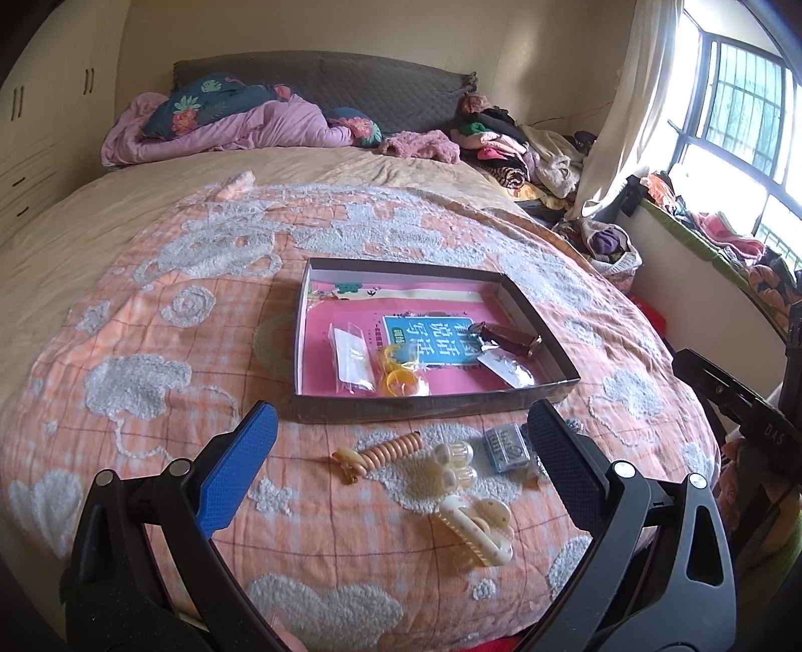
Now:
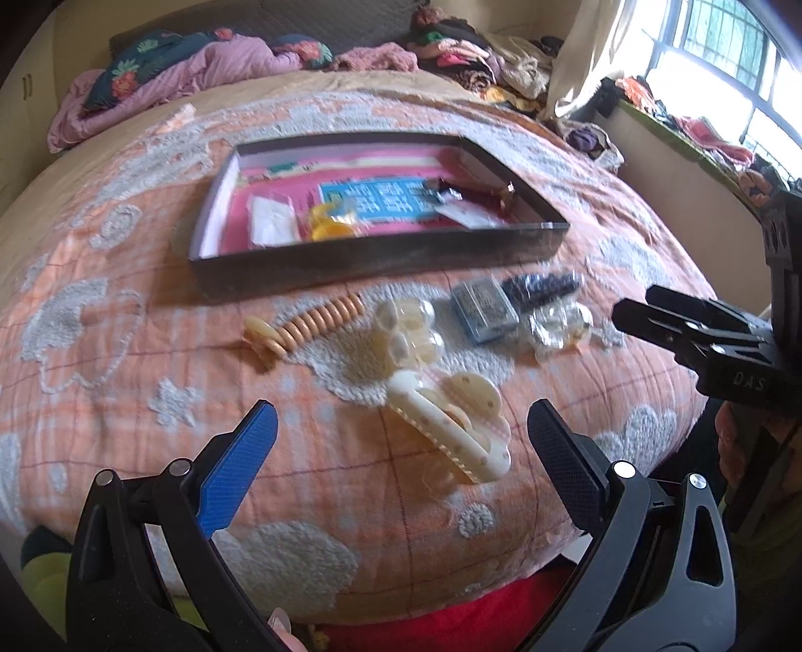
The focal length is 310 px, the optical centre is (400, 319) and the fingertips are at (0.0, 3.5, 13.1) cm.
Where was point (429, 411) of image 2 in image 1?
[465, 522]
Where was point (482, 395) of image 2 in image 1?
[499, 514]
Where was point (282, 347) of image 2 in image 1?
[365, 469]
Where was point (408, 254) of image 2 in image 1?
[456, 405]
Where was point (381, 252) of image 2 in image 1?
[439, 405]
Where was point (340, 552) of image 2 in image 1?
[393, 605]
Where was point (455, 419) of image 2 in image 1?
[479, 526]
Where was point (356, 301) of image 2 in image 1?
[418, 438]
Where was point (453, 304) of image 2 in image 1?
[484, 441]
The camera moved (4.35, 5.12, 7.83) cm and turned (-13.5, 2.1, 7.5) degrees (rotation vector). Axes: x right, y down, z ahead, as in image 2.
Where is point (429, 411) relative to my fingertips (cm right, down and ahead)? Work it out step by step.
In image 1: (465, 522)
Lens distortion: too large to triangulate
Estimated depth ≈ 14.4 cm
Right of the camera = (x - centre x) · depth / focal length = (429 - 400) · 14.4 / 310 = 1.3 cm
Down from the camera = (y - centre y) · depth / focal length = (411 - 319) · 14.4 / 310 = 4.3 cm
Offset = (right, down, depth) - fingertips = (1.3, 4.3, 14.4) - (0.0, 3.5, 13.1) = (1.3, 0.8, 1.3) cm
Between the fingers? maybe
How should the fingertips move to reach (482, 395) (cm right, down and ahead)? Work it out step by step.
In image 1: (499, 514)
Lens distortion: too large to triangulate
Estimated depth ≈ 14.8 cm
Right of the camera ≈ 4.1 cm
Down from the camera ≈ 3.8 cm
Offset = (right, down, depth) - fingertips = (4.1, 3.8, 14.8) - (0.0, 3.5, 13.1) = (4.1, 0.3, 1.7) cm
Between the fingers? no
